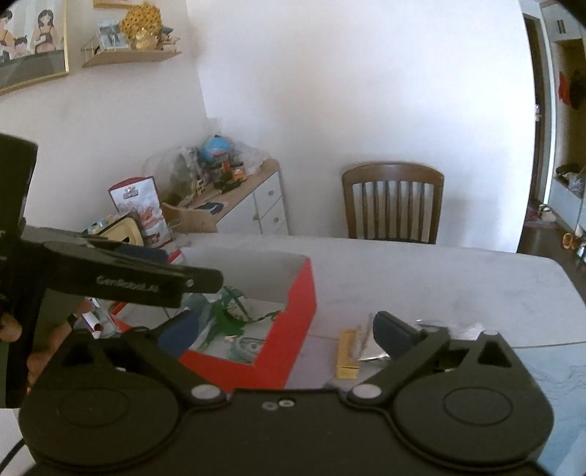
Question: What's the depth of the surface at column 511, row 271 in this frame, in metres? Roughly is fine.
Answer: ~0.44 metres

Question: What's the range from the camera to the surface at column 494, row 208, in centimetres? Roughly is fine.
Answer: ~104 centimetres

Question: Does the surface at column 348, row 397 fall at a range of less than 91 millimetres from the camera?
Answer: yes

